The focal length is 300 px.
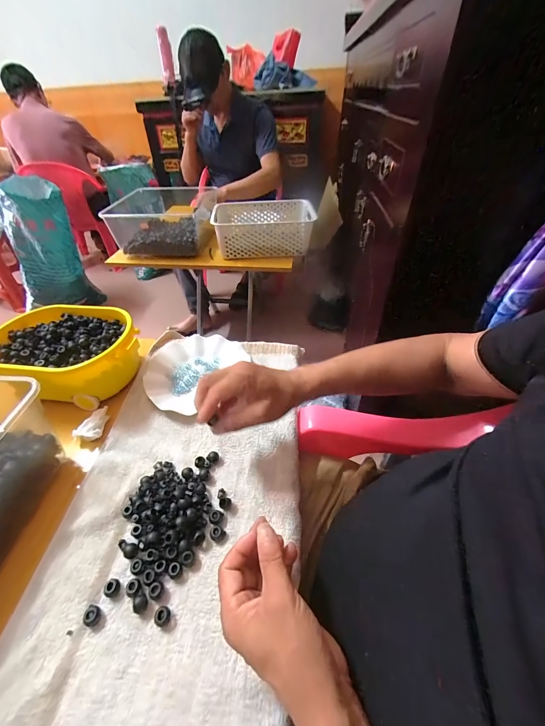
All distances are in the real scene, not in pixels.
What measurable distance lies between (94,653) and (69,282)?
5.343 feet

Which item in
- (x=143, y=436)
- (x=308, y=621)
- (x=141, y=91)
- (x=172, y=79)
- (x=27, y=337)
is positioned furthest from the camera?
(x=141, y=91)

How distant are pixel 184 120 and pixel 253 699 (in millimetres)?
1558

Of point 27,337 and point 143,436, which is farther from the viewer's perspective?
point 27,337

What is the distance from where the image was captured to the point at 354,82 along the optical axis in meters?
1.164

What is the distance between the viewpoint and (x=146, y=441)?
17.66 inches

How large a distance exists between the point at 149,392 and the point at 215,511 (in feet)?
0.735

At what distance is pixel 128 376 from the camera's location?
1.642 ft

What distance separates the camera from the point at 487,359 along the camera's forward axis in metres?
0.348

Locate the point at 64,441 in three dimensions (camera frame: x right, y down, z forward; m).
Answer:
(-0.338, 0.125, 0.473)

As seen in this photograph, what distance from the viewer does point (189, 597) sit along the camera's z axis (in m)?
0.324

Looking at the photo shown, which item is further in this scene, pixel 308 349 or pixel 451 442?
pixel 308 349

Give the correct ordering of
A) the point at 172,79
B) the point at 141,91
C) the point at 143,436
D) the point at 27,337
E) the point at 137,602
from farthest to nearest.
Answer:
the point at 141,91, the point at 172,79, the point at 27,337, the point at 143,436, the point at 137,602

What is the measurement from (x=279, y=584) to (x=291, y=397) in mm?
174

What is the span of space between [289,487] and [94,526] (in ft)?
0.805

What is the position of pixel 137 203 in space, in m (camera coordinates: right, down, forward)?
(-0.728, -0.859, 1.508)

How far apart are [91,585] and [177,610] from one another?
100mm

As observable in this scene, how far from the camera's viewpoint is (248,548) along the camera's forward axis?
0.980ft

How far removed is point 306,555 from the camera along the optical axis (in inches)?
15.21

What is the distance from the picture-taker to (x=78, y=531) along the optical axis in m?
0.363

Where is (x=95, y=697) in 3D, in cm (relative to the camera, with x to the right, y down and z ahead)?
(-15.7, 29.1, 27.3)

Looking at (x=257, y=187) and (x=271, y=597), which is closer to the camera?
(x=271, y=597)

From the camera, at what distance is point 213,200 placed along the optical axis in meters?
1.118
